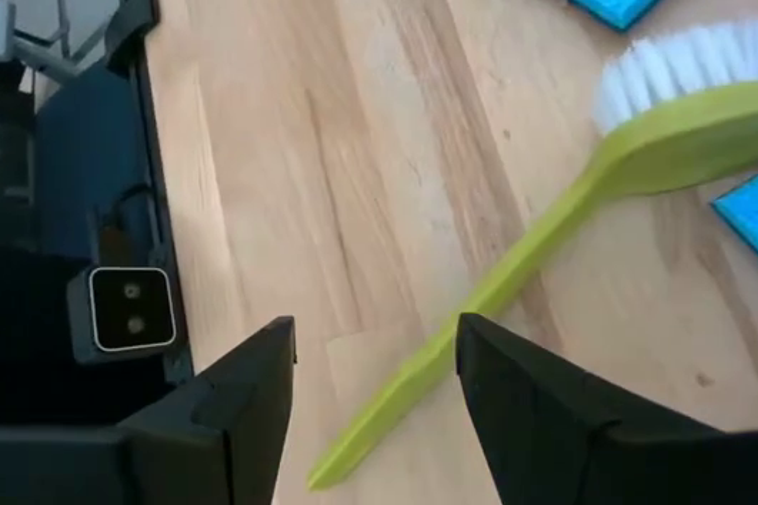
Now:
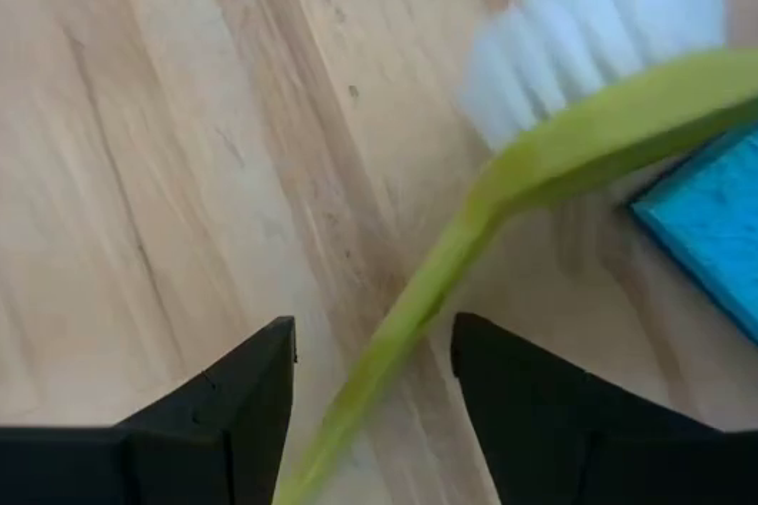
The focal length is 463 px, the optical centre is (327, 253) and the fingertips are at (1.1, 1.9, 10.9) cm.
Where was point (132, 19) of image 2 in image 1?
[353, 86]
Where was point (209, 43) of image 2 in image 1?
[405, 101]
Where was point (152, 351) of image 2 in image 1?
[338, 310]
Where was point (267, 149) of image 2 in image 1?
[440, 172]
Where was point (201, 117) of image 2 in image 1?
[395, 150]
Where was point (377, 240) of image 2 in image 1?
[516, 236]
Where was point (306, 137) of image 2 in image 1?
[469, 165]
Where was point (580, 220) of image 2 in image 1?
[677, 223]
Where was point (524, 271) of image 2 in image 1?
[629, 261]
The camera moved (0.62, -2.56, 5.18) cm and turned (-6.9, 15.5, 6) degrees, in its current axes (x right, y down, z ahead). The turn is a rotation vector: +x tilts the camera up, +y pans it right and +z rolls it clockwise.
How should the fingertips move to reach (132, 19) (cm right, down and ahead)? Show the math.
Same point in image 1: (353, 86)
Lens distortion: small
With the camera's turn undone = (353, 86) rotated by (6.9, -15.5, -6) degrees = (202, 19)
Shift in x = 202 - 132 = 70 px
Pixels from centre = 202 - 327 = -125 px
Depth = (focal length * move right - pixels from centre * move ahead) / shift = (463 * 0.62 - (-125) * 5.18) / 70 = (287.06 - (-647.5)) / 70 = 934.56 / 70 = 13.4 cm
Right of the camera = (x - centre x) * depth / focal length = (132 - 327) * 13.4 / 463 = -5.6 cm
Down from the camera = (y - centre y) * depth / focal length = (19 - 253) * 13.4 / 463 = -6.8 cm
From the fingertips = (right, down, depth) - fingertips = (-5.6, -6.8, 13.4) - (1.1, 1.9, 10.9) = (-6.7, -8.7, 2.5) cm
Between the fingers? no
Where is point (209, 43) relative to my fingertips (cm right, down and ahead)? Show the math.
Same point in image 1: (405, 101)
Lens distortion: small
With the camera's turn undone = (405, 101) rotated by (6.9, -15.5, -6) degrees = (260, 36)
Shift in x = 260 - 209 = 51 px
Pixels from centre = 260 - 327 = -67 px
Depth = (focal length * move right - pixels from centre * move ahead) / shift = (463 * 0.62 - (-67) * 5.18) / 51 = (287.06 - (-347.06)) / 51 = 634.12 / 51 = 12.4 cm
Right of the camera = (x - centre x) * depth / focal length = (209 - 327) * 12.4 / 463 = -3.2 cm
Down from the camera = (y - centre y) * depth / focal length = (43 - 253) * 12.4 / 463 = -5.6 cm
From the fingertips = (right, down, depth) - fingertips = (-3.2, -5.6, 12.4) - (1.1, 1.9, 10.9) = (-4.3, -7.5, 1.5) cm
Between the fingers? no
